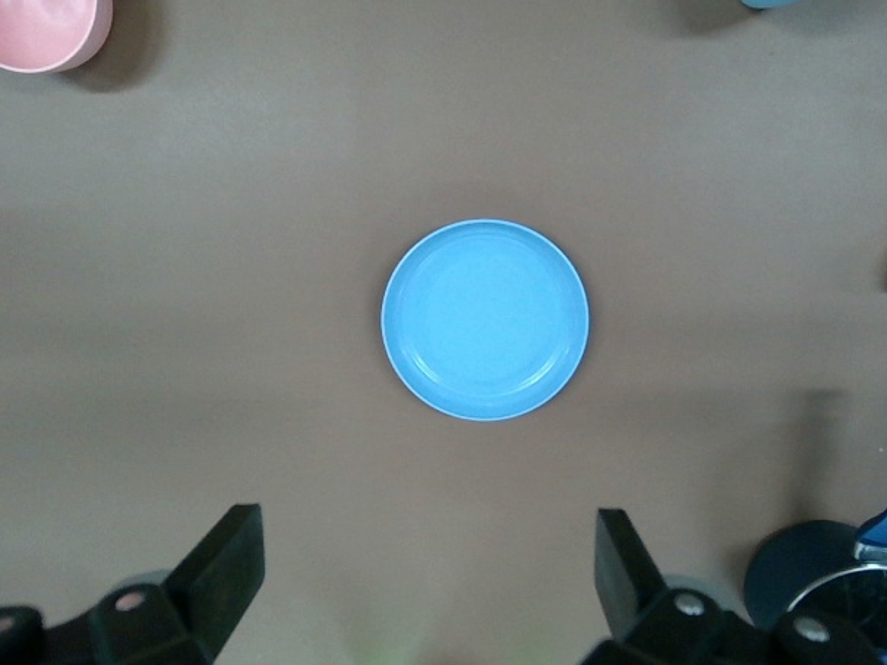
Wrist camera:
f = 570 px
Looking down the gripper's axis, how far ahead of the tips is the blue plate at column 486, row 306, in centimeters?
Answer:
40.1
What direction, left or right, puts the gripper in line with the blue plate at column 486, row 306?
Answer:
right
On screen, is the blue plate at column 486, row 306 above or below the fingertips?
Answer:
above
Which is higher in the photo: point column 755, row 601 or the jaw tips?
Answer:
the jaw tips
